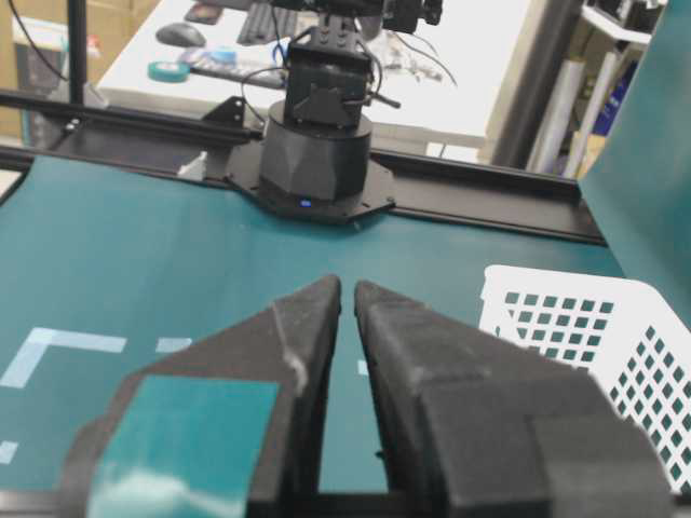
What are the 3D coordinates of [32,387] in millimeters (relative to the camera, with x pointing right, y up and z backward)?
(-225, -87, -511)

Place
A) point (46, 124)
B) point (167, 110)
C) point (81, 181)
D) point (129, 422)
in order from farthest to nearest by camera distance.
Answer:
1. point (167, 110)
2. point (46, 124)
3. point (81, 181)
4. point (129, 422)

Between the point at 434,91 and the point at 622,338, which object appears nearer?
the point at 622,338

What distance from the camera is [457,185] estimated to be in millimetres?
957

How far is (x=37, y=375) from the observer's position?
52.3 cm

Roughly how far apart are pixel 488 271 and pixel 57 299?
0.362 m

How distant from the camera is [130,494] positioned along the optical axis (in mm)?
78

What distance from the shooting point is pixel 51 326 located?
57.0 centimetres

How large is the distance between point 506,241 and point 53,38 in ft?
7.177

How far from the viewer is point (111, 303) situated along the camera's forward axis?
60.9cm

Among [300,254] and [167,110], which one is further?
[167,110]

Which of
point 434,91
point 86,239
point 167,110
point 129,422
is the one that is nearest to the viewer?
point 129,422

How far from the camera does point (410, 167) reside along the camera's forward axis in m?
0.971

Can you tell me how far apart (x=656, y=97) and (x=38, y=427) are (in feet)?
2.387

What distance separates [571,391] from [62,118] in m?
0.958

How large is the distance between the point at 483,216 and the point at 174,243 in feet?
1.290

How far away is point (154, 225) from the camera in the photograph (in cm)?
73.1

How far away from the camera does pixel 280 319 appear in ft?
0.386

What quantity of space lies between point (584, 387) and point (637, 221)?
2.647 feet

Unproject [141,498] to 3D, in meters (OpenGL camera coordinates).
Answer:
(-0.022, -0.026, -0.078)

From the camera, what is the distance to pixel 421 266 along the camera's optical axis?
2.471 ft

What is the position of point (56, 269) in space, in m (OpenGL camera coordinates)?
(-0.258, 0.000, -0.637)

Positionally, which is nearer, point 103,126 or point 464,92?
point 103,126
